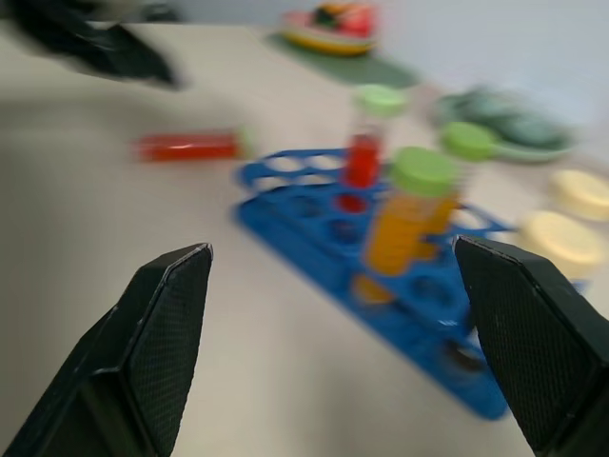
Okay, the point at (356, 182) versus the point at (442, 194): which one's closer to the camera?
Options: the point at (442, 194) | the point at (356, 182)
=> the point at (442, 194)
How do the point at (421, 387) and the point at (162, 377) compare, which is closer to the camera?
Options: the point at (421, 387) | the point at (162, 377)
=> the point at (162, 377)
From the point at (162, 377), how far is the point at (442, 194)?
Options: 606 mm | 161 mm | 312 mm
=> 161 mm
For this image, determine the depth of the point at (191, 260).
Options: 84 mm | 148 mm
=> 84 mm
